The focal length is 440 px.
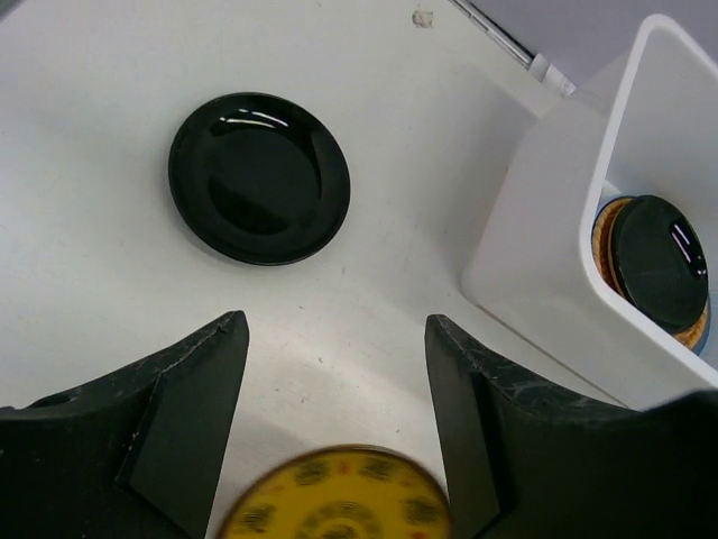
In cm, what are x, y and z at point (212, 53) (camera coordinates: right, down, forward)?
(-12.1, -19.3, 38.3)

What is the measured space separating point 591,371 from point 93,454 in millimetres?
464

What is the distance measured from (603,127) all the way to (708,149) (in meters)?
0.22

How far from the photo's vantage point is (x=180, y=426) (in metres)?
0.10

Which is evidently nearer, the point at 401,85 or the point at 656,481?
the point at 656,481

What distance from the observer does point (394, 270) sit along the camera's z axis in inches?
16.30

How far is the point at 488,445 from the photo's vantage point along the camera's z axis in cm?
8.1

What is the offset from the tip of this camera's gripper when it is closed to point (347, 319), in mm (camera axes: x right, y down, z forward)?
(2, 23, 238)

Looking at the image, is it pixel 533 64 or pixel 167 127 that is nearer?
pixel 167 127

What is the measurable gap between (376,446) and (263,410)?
10.3 cm

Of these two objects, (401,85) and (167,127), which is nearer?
(167,127)

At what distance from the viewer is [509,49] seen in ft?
1.78

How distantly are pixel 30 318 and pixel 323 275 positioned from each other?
0.710ft

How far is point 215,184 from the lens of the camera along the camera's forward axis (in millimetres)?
356

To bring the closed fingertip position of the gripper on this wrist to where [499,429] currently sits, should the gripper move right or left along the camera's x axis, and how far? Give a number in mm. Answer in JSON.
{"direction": "right", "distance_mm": 31}

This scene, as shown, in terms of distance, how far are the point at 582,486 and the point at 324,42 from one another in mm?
456

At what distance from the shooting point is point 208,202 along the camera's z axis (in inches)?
13.78

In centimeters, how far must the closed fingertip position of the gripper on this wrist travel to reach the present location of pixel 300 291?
22.9

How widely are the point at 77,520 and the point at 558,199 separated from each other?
33.7cm

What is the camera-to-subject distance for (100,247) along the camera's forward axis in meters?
0.32

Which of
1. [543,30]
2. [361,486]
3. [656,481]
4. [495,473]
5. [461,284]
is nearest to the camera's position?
[656,481]

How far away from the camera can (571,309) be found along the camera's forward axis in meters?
0.32

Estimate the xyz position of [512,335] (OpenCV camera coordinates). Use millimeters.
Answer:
(168, 64, 456)

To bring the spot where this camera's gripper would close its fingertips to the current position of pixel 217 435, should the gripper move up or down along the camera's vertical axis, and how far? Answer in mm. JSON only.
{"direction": "down", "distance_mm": 27}

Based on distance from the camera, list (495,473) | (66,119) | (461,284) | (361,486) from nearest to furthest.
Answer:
(495,473) < (361,486) < (66,119) < (461,284)

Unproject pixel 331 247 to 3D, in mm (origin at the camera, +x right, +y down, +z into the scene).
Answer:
(-17, -23, 394)

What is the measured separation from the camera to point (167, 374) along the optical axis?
0.09m
